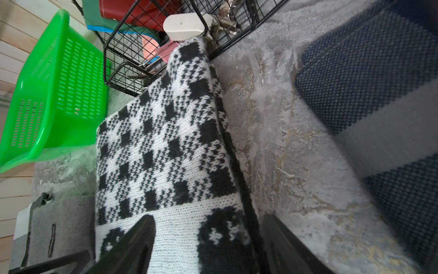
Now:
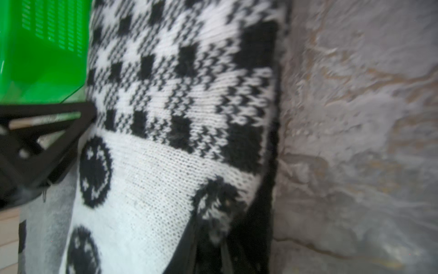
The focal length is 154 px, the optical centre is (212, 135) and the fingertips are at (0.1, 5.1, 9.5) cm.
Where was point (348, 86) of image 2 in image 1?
[302, 204]
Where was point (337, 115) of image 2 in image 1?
[297, 223]
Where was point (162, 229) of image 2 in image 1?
out of view
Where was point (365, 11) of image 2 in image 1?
[309, 155]
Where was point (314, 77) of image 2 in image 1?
[281, 191]
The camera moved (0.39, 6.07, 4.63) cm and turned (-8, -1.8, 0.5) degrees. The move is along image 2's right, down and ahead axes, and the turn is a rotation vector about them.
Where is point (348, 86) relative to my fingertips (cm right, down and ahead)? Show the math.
Match in image 1: (302, 204)
Lens distortion: small, but non-square pixels can throw off triangulation
Estimated depth ≈ 8.7 cm
Right of the camera ≈ 7.7 cm
Down from the camera ≈ -2.6 cm
Offset = (right, down, depth) - fingertips = (7.7, -2.6, 8.7) - (0.1, 5.1, 9.5) = (7.6, -7.7, -0.8) cm
Between the fingers? no
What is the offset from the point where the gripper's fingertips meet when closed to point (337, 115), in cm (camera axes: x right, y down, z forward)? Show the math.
Match in image 1: (297, 223)
Lens distortion: small, but non-square pixels can throw off triangulation
Estimated depth ≈ 8.8 cm
Right of the camera = (x - centre x) * depth / focal length = (337 - 212) * 8.8 / 154 = 7.1 cm
Down from the camera = (y - centre y) * depth / focal length = (115 - 135) * 8.8 / 154 = -1.1 cm
Offset = (right, down, depth) - fingertips = (7.1, -1.1, 8.8) - (0.1, 5.1, 9.5) = (7.0, -6.2, -0.7) cm
Between the fingers? no
